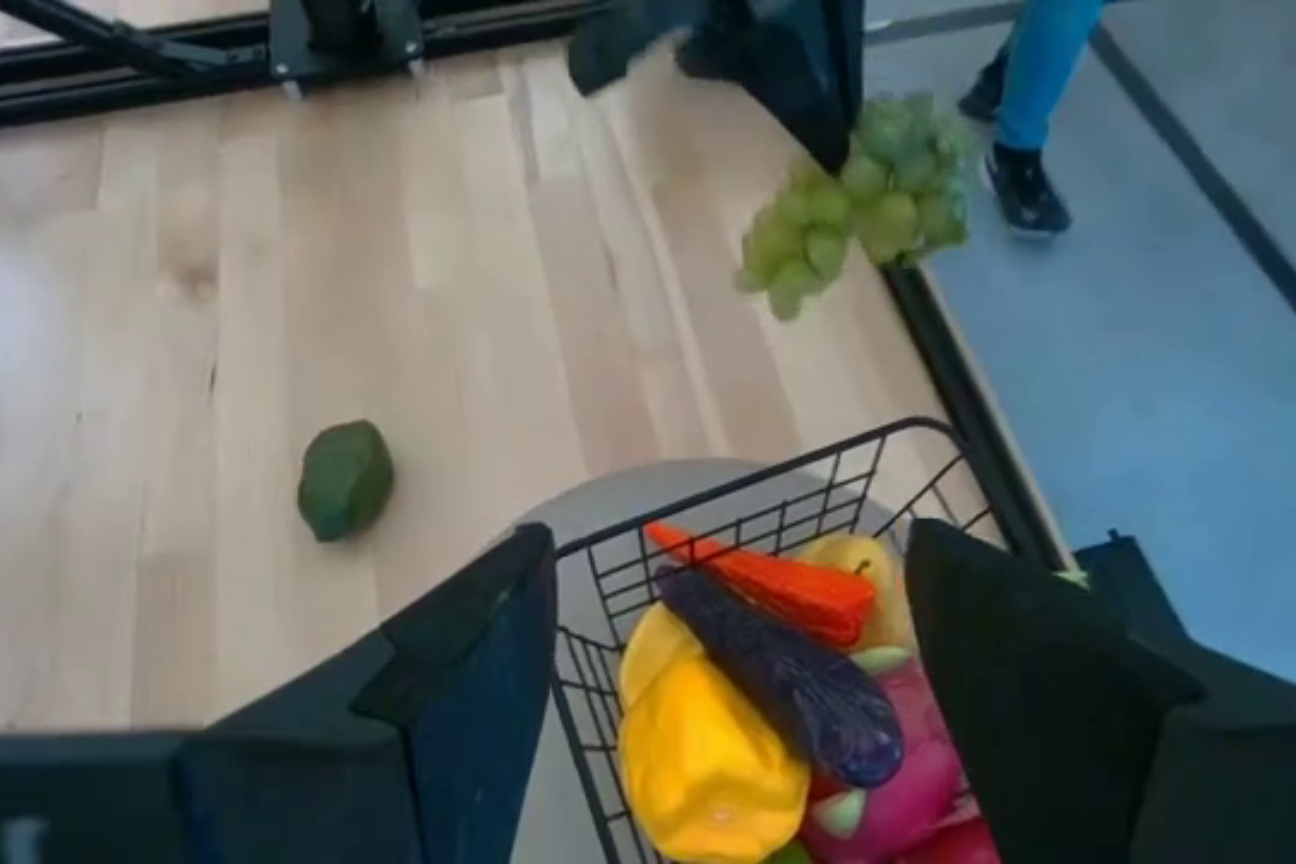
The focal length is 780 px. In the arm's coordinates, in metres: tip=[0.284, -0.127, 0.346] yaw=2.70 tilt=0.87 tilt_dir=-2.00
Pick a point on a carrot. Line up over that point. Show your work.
Carrot: at (822, 598)
Spot straight below the gripper: (691, 755)
Error right in the picture ≈ 0.064 m
Error up in the picture ≈ 0.071 m
Picture right, in the arm's axes = (cos(yaw), sin(yaw)) = (cos(2.70), sin(2.70)) = (-0.904, 0.427)
Picture up, in the arm's axes = (-sin(yaw), cos(yaw)) = (-0.427, -0.904)
Move = error right · picture right + error up · picture up = 0.064 · (-0.904, 0.427) + 0.071 · (-0.427, -0.904) = (-0.088, -0.037) m
Goal = tip + move = (0.284, -0.127) + (-0.088, -0.037) = (0.196, -0.164) m
Length of the move = √((-0.088)² + (-0.037)²) = 0.095 m
Lined up before the move (within 0.02 m)? 0.095 ≥ 0.02, so no
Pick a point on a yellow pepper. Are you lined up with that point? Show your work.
Yellow pepper: at (716, 781)
Spot straight below the gripper: (691, 755)
Error right in the picture ≈ 0.010 m
Error up in the picture ≈ -0.010 m
Picture right, in the arm's axes = (cos(yaw), sin(yaw)) = (cos(2.70), sin(2.70)) = (-0.904, 0.427)
Picture up, in the arm's axes = (-sin(yaw), cos(yaw)) = (-0.427, -0.904)
Move = error right · picture right + error up · picture up = 0.010 · (-0.904, 0.427) + (-0.010) · (-0.427, -0.904) = (-0.005, 0.013) m
Goal = tip + move = (0.284, -0.127) + (-0.005, 0.013) = (0.279, -0.114) m
Length of the move = √((-0.005)² + 0.013²) = 0.014 m
Lined up (within 0.02 m)? 0.014 < 0.02, so yes
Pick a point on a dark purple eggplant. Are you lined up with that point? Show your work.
Dark purple eggplant: at (817, 697)
Spot straight below the gripper: (691, 755)
Error right in the picture ≈ 0.050 m
Error up in the picture ≈ 0.019 m
Picture right, in the arm's axes = (cos(yaw), sin(yaw)) = (cos(2.70), sin(2.70)) = (-0.904, 0.427)
Picture up, in the arm's axes = (-sin(yaw), cos(yaw)) = (-0.427, -0.904)
Move = error right · picture right + error up · picture up = 0.050 · (-0.904, 0.427) + 0.019 · (-0.427, -0.904) = (-0.053, 0.004) m
Goal = tip + move = (0.284, -0.127) + (-0.053, 0.004) = (0.231, -0.123) m
Length of the move = √((-0.053)² + 0.004²) = 0.053 m
Lined up (within 0.02 m)? 0.053 ≥ 0.02, so no
